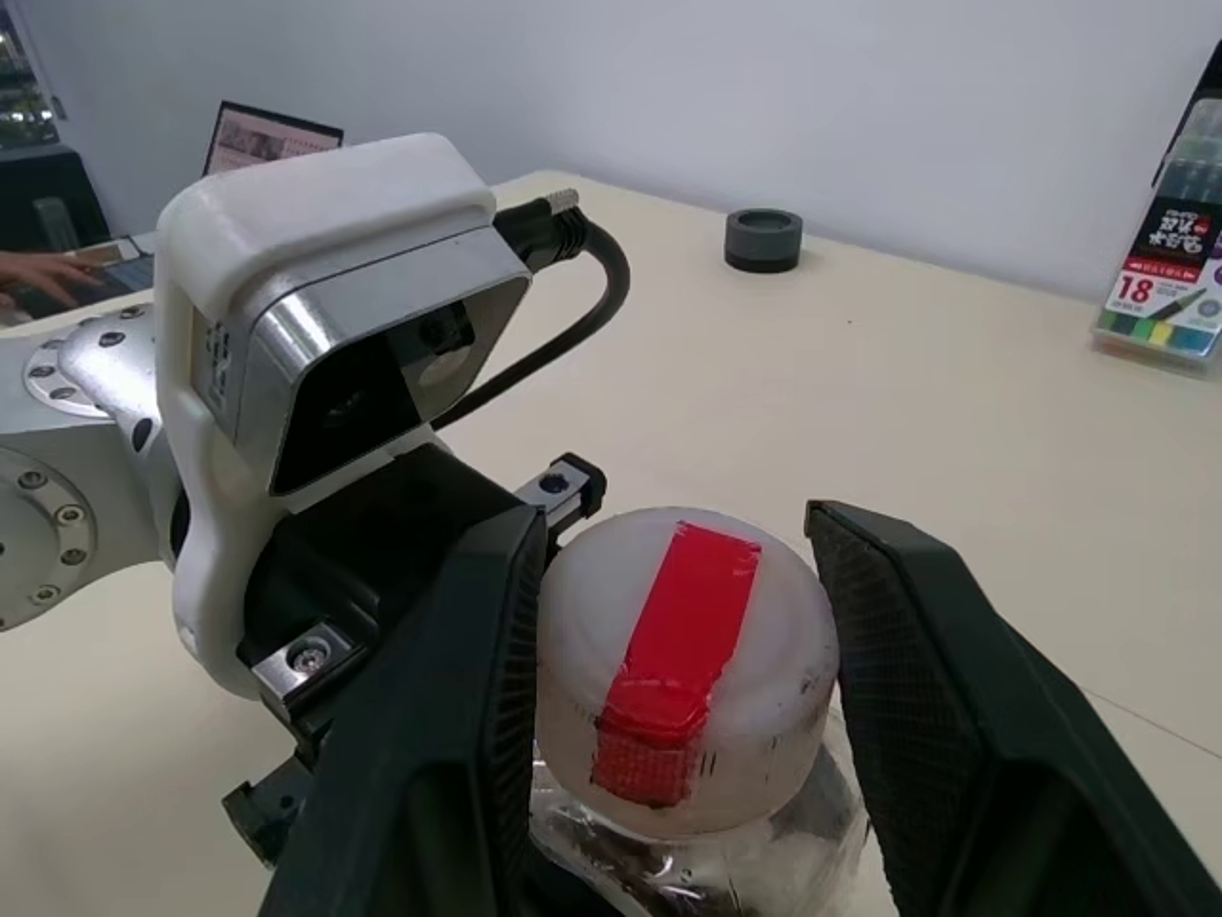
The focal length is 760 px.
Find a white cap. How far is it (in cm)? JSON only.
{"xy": [684, 707], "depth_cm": 7.9}
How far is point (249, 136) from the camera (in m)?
1.067
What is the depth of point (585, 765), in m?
0.084
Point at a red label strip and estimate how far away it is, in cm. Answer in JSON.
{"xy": [684, 635], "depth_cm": 8.6}
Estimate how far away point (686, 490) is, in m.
0.392
